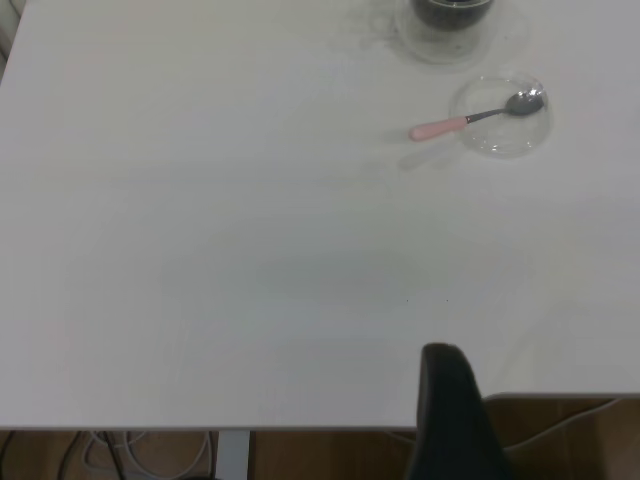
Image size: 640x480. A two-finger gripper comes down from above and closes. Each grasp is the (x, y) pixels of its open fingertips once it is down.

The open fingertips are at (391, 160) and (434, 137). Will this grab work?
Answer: No

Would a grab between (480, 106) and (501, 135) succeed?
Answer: No

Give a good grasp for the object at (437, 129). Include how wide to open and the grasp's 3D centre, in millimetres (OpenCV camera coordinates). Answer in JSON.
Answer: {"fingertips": [[426, 118], [456, 157]], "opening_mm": 48, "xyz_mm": [101, -98, 542]}

